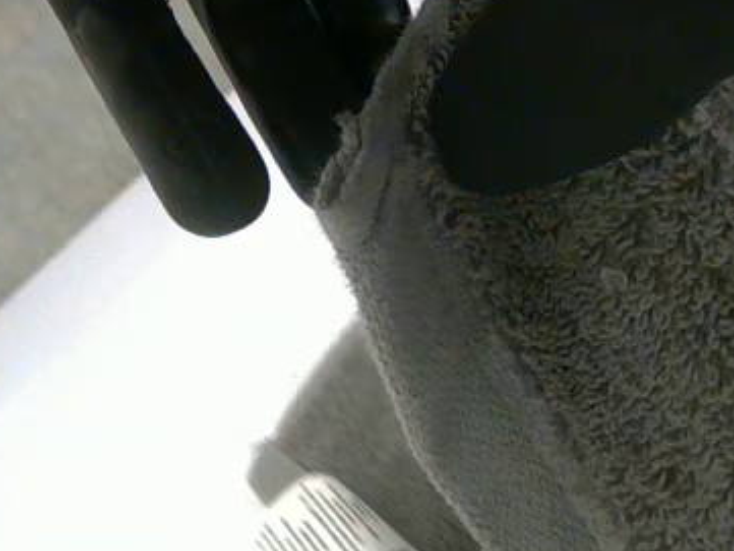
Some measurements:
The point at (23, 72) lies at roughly 59.8 centimetres from the camera.
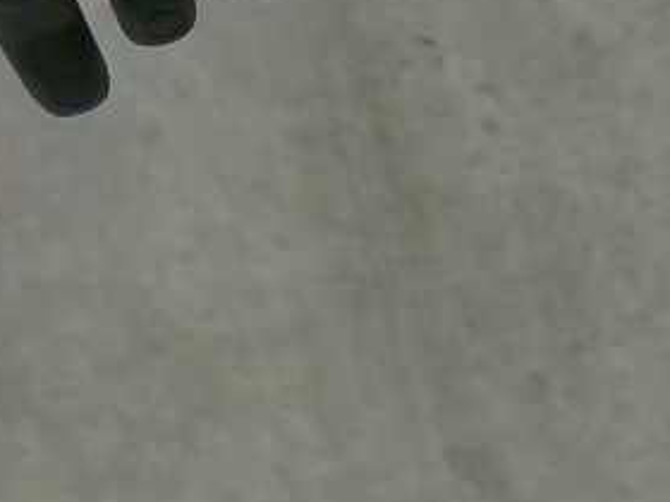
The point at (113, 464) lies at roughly 65.6 centimetres from the camera.
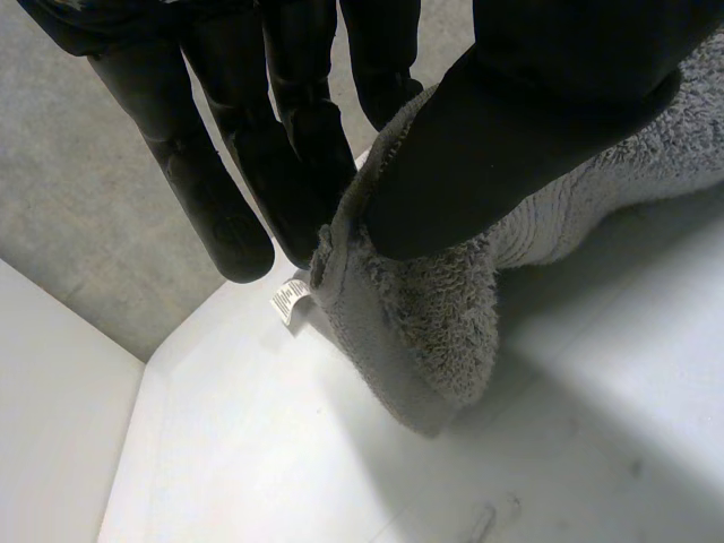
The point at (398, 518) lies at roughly 17.8 centimetres from the camera.
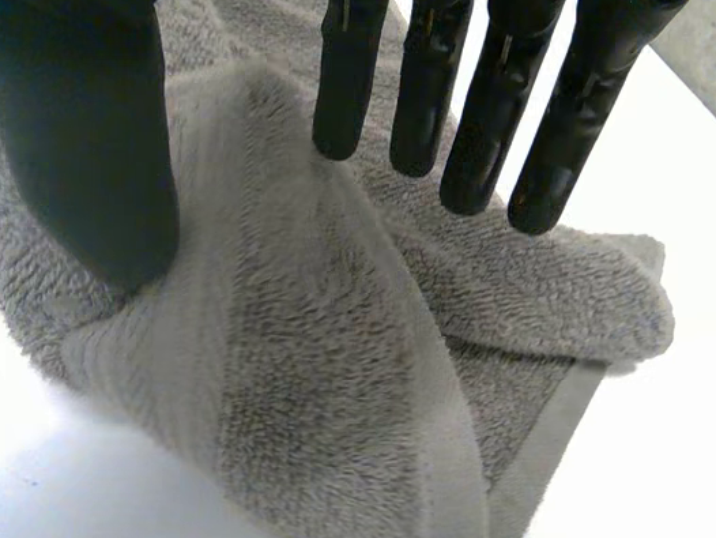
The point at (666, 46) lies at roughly 60.9 centimetres from the camera.
